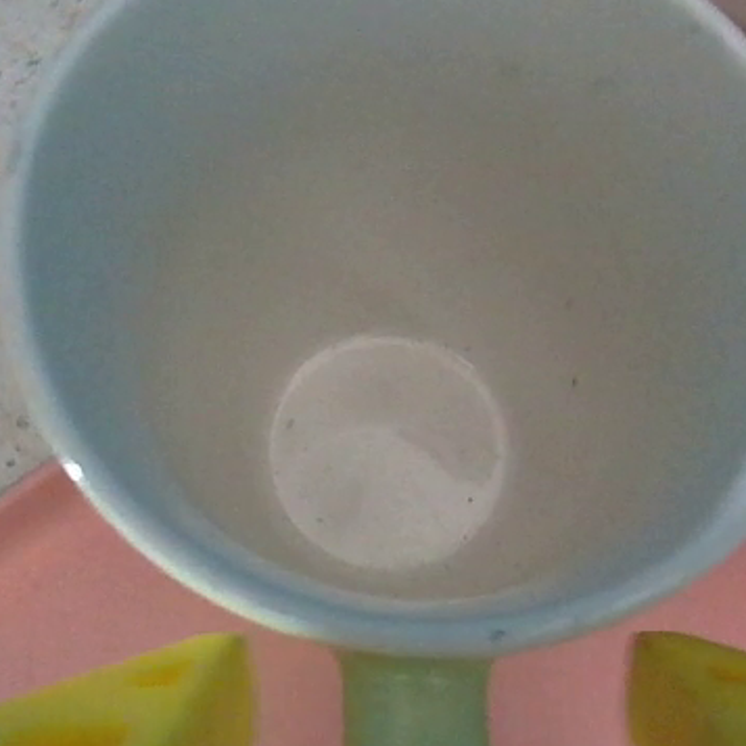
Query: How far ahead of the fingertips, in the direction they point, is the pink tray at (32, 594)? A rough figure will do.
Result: 5 centimeters
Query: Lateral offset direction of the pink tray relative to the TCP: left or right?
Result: left
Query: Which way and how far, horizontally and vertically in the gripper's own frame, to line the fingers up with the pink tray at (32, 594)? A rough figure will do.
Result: left by 8 centimeters, then down by 4 centimeters
